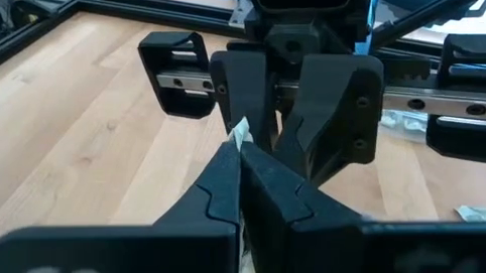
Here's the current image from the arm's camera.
The distance from the fingertips to the packet @ x=238, y=134 is 0.010 meters.
